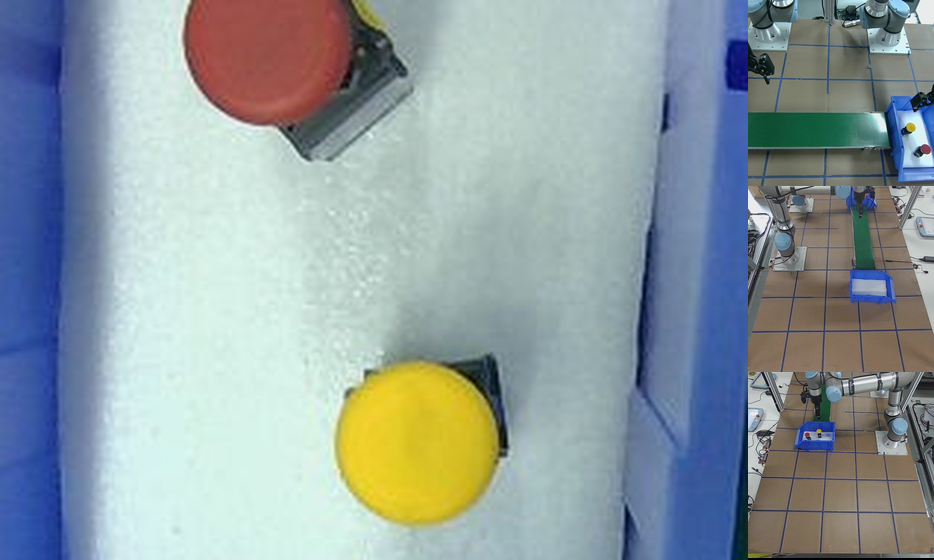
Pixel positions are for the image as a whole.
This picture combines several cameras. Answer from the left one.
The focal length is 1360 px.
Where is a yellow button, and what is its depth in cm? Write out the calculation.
Location: (423, 447)
Endpoints: (335, 443), (502, 443)
Apparent size = 502 − 335 = 167 px
Physical size ≈ 3.9 cm
Distance = focal length × physical size / apparent size = 1360 × 3.9 / 167 = 31.8 cm
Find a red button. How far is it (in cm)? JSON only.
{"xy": [265, 36], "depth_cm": 30.7}
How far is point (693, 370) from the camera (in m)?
0.29
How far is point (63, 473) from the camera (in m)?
0.40
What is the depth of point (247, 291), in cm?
39.2
